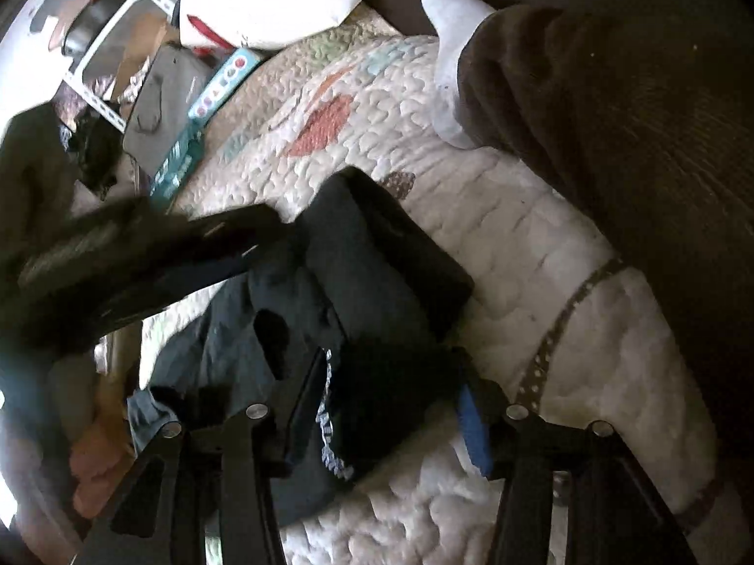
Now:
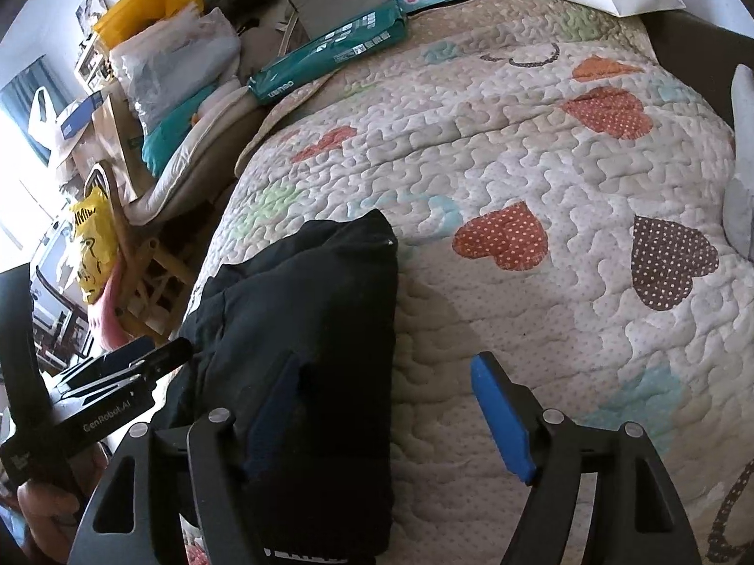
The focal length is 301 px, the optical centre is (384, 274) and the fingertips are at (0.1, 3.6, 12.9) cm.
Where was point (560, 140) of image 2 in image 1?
[287, 183]
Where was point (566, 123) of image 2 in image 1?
[288, 165]
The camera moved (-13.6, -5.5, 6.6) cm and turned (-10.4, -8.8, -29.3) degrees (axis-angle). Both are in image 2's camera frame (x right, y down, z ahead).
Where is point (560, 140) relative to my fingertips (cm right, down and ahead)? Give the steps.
Match in image 1: (287, 183)
Lens distortion: too large to triangulate
Depth ≈ 20.3 cm
Right of the camera ≈ 14.9 cm
Down from the camera ≈ -11.3 cm
From the fingertips = (right, down, depth) − fingertips = (14.9, -11.3, 20.3) − (0.1, 3.6, 12.9) = (14.8, -14.9, 7.4) cm
Between the fingers? no
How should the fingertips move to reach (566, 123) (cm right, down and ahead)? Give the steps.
Match in image 1: (288, 165)
Lens distortion: too large to triangulate
Depth ≈ 20.5 cm
Right of the camera ≈ 16.1 cm
Down from the camera ≈ -13.4 cm
From the fingertips = (right, down, depth) − fingertips = (16.1, -13.4, 20.5) − (0.1, 3.6, 12.9) = (16.0, -17.0, 7.6) cm
Between the fingers? no
